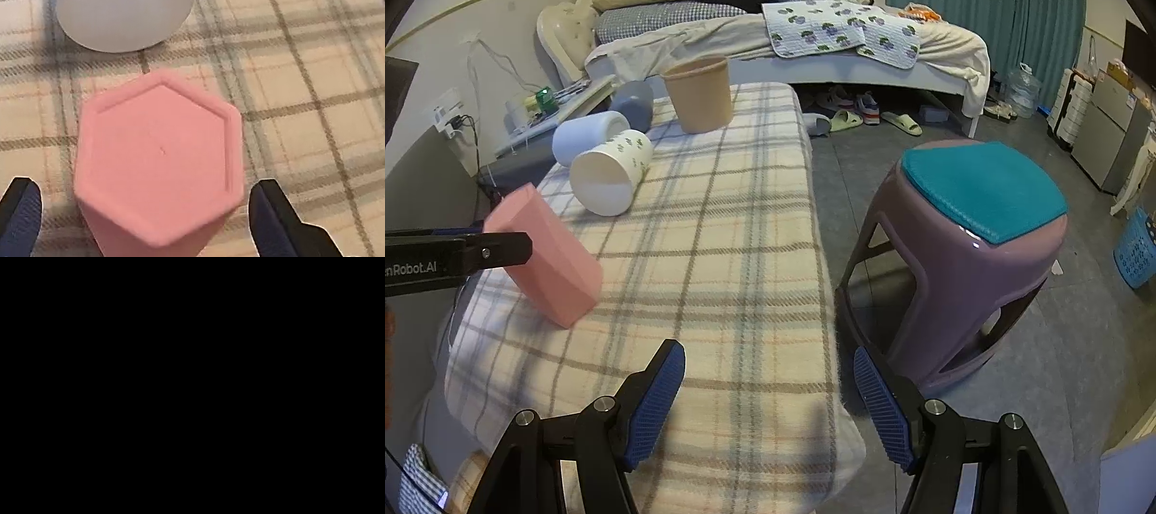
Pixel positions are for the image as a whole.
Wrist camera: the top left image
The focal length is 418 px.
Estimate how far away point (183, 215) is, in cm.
10.7
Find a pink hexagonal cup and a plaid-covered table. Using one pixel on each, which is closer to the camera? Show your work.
Pink hexagonal cup: pixel (157, 173), depth ≈ 11.3 cm
Plaid-covered table: pixel (329, 105), depth ≈ 22.9 cm
Depths: 11.3 < 22.9
Answer: pink hexagonal cup
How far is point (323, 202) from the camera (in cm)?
20.2
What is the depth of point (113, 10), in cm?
21.7
